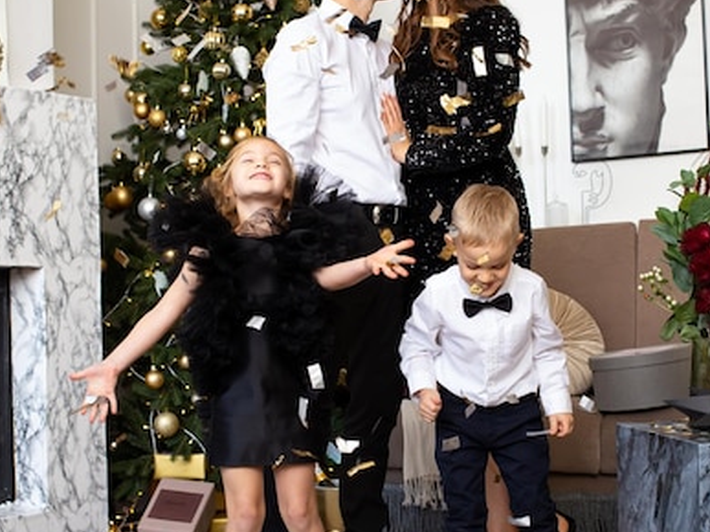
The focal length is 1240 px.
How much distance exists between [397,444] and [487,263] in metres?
1.38

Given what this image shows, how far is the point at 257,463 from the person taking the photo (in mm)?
2577

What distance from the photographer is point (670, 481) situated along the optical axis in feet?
8.20

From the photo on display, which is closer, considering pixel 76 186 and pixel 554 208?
pixel 76 186

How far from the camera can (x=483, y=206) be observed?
8.70 feet

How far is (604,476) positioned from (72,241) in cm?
177

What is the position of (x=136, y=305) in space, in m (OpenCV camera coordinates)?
(-0.77, 0.14, 4.40)

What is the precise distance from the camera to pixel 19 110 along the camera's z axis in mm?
3735

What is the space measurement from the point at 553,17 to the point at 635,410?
2.00 m

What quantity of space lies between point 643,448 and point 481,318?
17.6 inches

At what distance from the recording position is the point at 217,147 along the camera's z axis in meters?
4.43

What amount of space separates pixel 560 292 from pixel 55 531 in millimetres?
1802

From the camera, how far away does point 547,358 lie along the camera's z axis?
2740mm

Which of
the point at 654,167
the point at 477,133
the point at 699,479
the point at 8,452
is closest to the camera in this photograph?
the point at 699,479

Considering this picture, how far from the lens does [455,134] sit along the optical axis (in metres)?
2.99

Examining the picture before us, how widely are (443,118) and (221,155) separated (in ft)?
5.16

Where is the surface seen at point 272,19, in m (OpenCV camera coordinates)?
(-0.30, -0.90, 4.57)

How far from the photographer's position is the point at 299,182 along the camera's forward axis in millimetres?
2749

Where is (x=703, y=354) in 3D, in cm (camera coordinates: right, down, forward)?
(76, 19, 267)

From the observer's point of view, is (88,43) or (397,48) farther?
(88,43)

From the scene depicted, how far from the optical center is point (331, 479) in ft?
13.2

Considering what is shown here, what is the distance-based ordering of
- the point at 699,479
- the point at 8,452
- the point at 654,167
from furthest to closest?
the point at 654,167 → the point at 8,452 → the point at 699,479
